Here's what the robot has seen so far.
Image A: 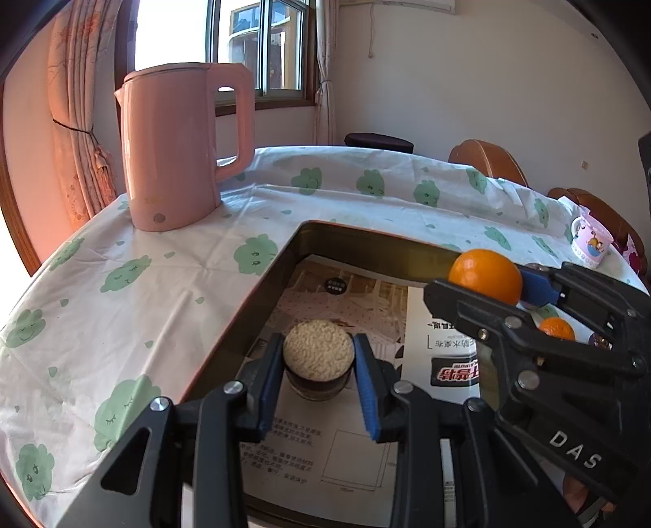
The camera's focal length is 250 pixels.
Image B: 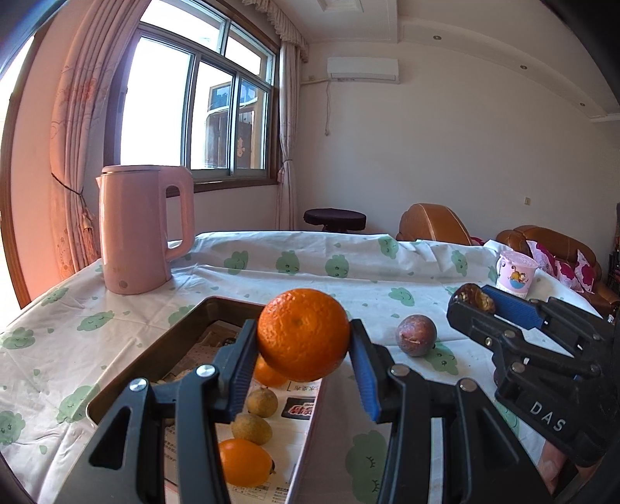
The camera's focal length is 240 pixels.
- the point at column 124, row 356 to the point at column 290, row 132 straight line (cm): 238.7
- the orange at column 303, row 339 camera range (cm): 9.8
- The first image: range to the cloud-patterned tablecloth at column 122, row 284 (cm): 19.6
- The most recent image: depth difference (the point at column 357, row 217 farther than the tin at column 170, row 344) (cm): 188.4
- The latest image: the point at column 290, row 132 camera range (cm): 210.8
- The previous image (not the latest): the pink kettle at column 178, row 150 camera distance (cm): 23.3
